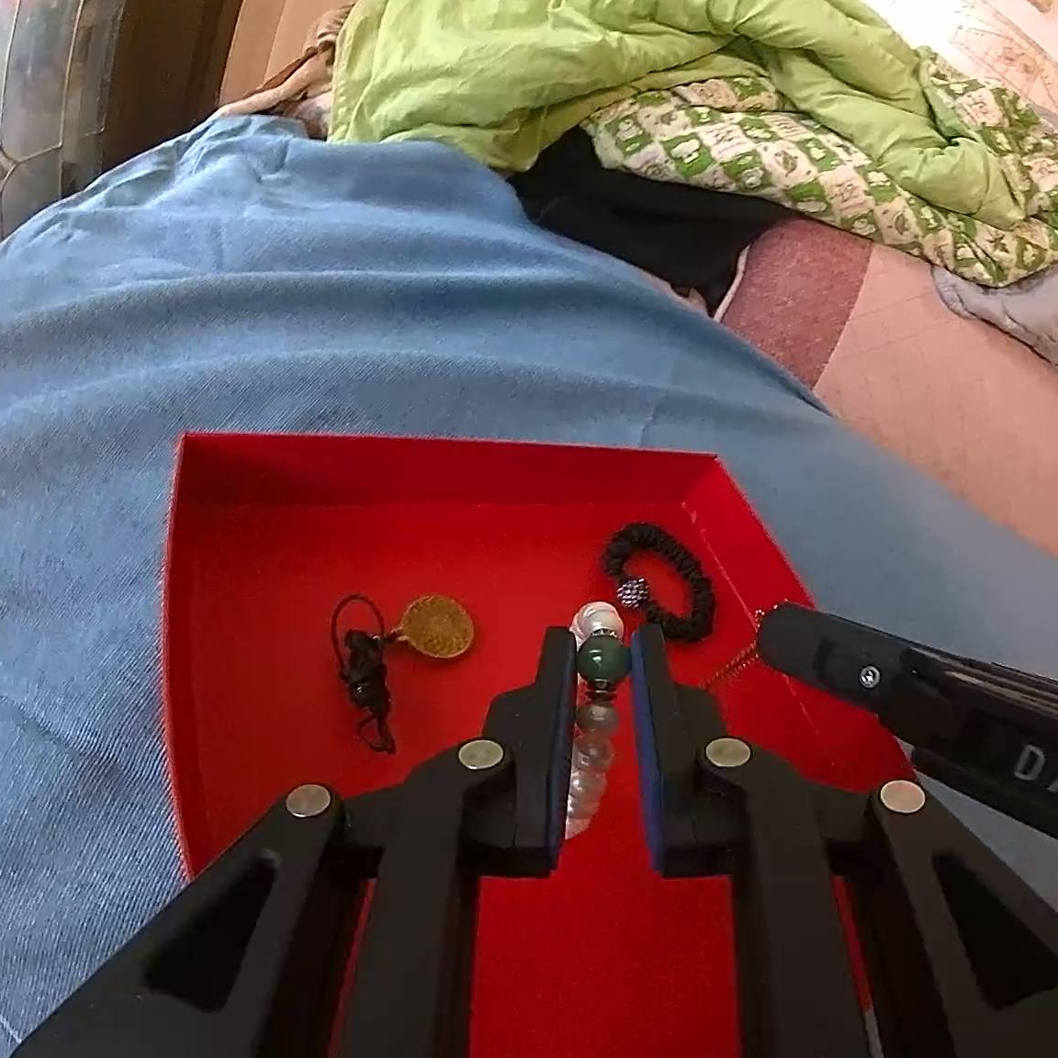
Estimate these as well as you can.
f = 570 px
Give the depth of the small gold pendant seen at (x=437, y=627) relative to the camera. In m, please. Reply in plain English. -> The camera is separated from the small gold pendant seen at (x=437, y=627) by 0.178 meters.
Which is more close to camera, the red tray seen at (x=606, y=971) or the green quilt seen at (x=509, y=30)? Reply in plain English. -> Between the red tray seen at (x=606, y=971) and the green quilt seen at (x=509, y=30), the lens is nearest to the red tray.
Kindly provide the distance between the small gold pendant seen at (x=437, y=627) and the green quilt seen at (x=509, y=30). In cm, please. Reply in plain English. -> Measured point to point, the small gold pendant seen at (x=437, y=627) and the green quilt seen at (x=509, y=30) are 48.9 centimeters apart.
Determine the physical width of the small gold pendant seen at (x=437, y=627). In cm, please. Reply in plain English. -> Width-wise, the small gold pendant seen at (x=437, y=627) comes in at 2.5 centimeters.
